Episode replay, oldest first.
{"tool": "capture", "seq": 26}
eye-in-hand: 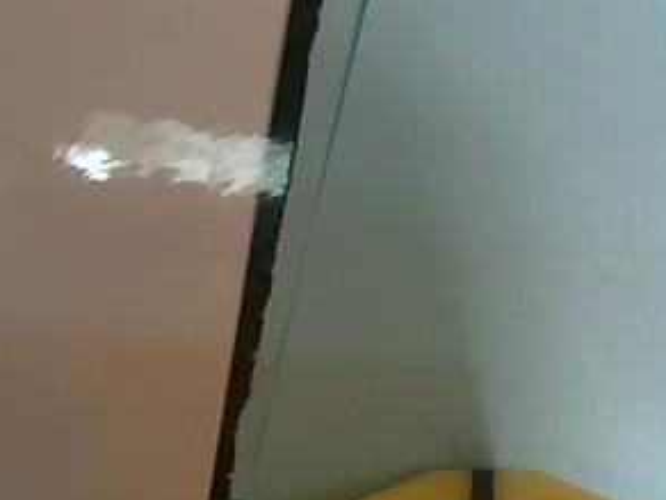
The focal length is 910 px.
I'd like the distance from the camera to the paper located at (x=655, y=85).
0.09 m
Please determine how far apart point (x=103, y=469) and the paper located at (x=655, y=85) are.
0.07 m
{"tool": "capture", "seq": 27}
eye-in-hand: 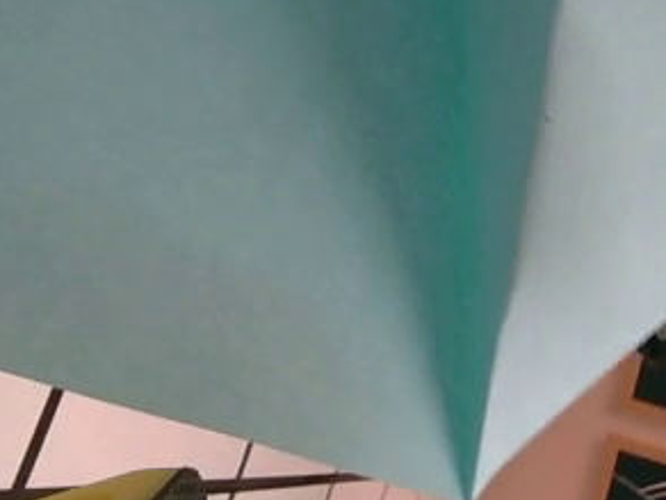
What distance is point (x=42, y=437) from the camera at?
0.17 m
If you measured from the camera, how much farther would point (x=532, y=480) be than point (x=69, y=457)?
0.55 m
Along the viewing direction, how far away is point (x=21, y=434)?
0.16 m
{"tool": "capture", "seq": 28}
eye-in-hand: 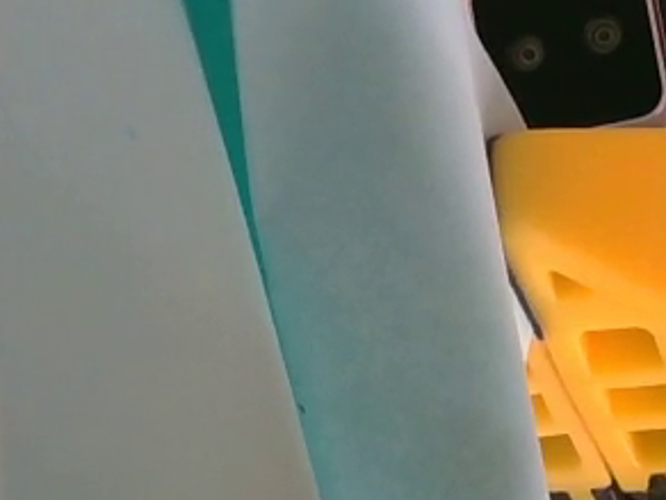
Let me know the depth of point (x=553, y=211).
0.11 m
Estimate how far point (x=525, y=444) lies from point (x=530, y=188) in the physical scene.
0.03 m
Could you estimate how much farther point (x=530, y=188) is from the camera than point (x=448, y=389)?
0.02 m
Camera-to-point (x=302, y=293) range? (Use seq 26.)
0.08 m
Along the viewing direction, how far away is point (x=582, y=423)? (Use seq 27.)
0.73 m
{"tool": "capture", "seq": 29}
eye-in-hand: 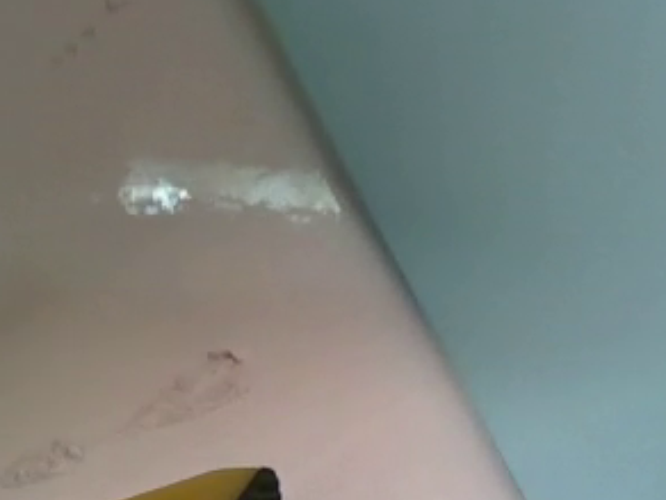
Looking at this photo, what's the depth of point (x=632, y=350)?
0.15 m
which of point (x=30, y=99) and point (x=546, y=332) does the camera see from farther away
point (x=546, y=332)
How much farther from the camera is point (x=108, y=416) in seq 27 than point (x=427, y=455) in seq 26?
0.09 m
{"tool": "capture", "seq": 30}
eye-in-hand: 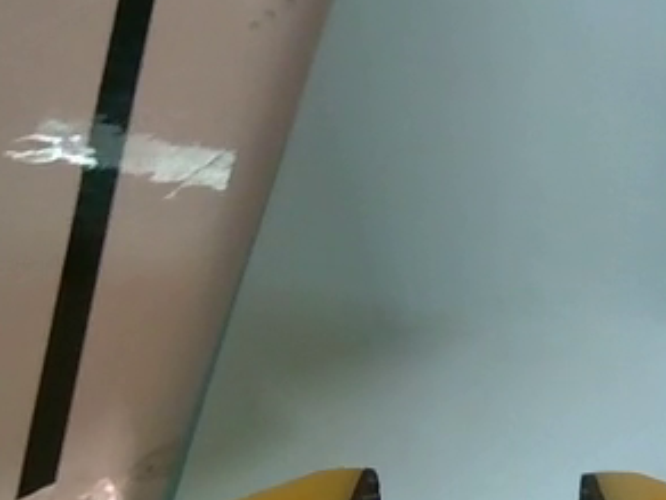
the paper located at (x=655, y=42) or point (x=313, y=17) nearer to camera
point (x=313, y=17)
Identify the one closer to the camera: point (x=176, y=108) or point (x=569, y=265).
point (x=176, y=108)
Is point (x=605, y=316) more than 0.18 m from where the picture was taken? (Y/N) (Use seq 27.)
N
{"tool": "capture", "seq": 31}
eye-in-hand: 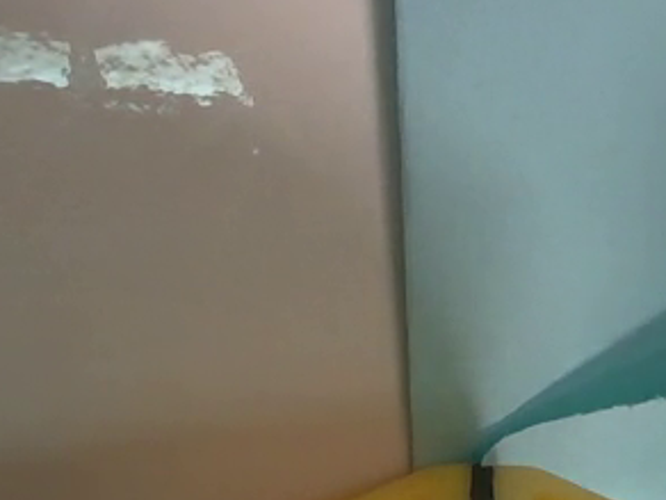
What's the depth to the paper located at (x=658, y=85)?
0.10 m
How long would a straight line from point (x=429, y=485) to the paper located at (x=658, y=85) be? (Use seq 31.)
0.05 m
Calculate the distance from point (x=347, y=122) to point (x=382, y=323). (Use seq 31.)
0.02 m
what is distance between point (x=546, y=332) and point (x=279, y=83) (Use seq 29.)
0.06 m
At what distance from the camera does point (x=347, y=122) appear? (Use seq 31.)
0.08 m
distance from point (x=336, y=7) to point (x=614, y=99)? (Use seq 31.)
0.04 m
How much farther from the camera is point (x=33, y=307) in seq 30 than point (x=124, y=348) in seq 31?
0.03 m
